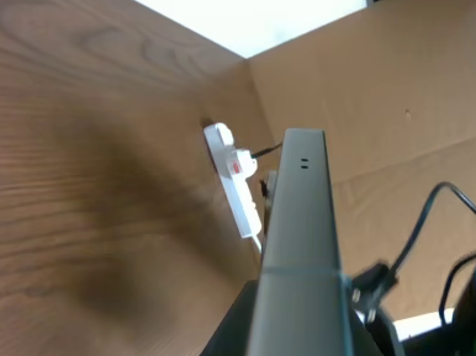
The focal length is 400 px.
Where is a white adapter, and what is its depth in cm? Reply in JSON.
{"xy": [236, 164], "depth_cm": 67.2}
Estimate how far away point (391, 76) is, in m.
1.028
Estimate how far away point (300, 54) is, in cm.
108.9
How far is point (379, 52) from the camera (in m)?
1.031
